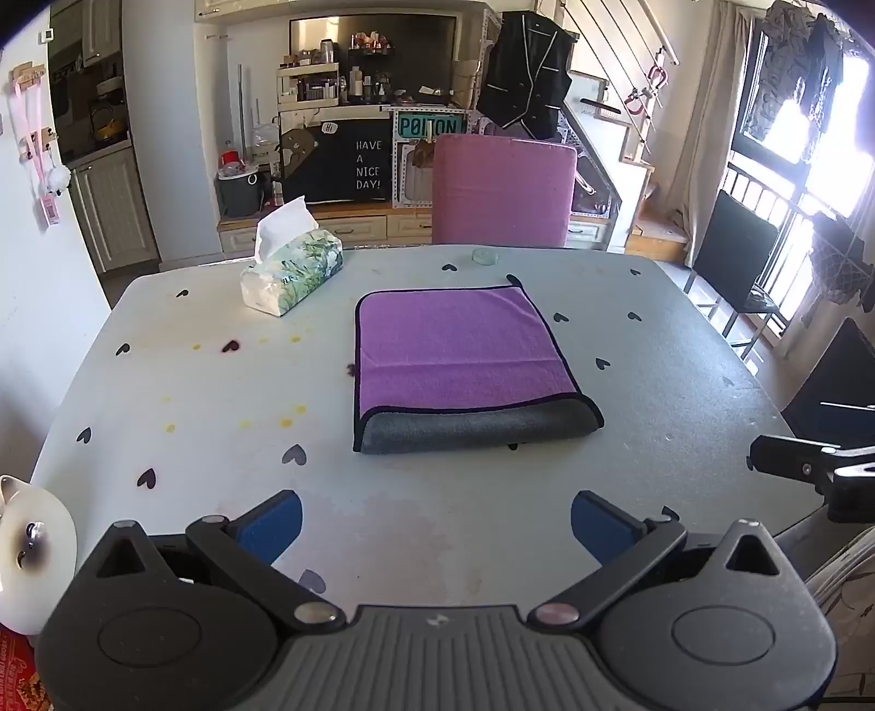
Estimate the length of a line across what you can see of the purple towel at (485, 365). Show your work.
Actual span ≈ 30.5 cm
Edges: (354, 379), (565, 358)
Apparent span = √((565 − 354)² + (379 − 358)²) = 212 px
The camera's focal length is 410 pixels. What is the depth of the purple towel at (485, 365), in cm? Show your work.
Depth = focal length × actual span ÷ apparent span = 410 × 30.5 ÷ 212 = 59.0 cm
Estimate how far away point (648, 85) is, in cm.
161.4
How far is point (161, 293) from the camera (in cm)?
65.1
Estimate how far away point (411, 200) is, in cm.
211.3
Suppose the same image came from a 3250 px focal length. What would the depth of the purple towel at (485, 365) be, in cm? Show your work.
Depth = focal length × actual span ÷ apparent span = 3250 × 30.5 ÷ 212 = 467.6 cm
